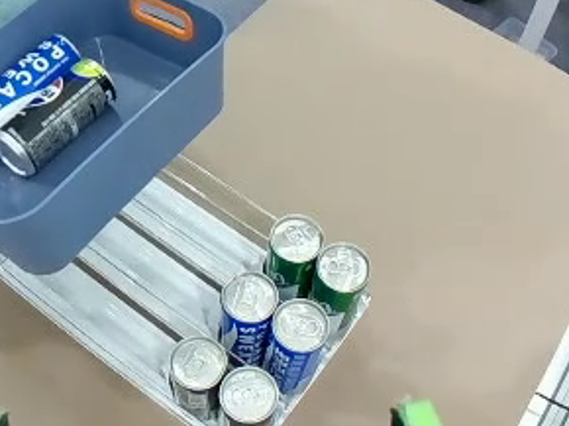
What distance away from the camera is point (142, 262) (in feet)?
2.61

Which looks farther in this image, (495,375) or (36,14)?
(495,375)

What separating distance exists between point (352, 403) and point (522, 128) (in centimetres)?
47.0

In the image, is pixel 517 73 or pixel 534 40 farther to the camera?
pixel 534 40

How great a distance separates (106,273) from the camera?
0.78 meters

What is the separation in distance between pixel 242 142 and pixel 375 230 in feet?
0.67

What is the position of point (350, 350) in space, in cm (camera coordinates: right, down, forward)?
(7.4, 15.1, 77.0)

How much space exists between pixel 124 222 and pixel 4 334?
0.634ft

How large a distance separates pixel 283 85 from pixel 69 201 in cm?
47.0

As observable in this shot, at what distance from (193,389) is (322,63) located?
54.4 cm

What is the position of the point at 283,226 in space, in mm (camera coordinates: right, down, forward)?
(-1, 13, 684)

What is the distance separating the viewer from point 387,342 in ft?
2.56

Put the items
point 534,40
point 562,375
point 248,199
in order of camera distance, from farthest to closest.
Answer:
point 534,40 → point 562,375 → point 248,199

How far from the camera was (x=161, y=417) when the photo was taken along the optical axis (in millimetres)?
711

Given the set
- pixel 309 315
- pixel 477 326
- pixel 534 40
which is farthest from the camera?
pixel 534 40

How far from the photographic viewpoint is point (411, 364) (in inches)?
30.19

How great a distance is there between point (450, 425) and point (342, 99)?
45.4 centimetres

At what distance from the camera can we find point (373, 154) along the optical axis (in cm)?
91.0

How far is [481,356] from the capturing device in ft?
2.56

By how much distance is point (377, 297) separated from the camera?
0.81 m

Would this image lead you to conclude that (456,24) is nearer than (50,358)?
No

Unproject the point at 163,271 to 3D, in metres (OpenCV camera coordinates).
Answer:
(-0.136, 0.067, 0.792)

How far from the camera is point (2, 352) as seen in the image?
726mm
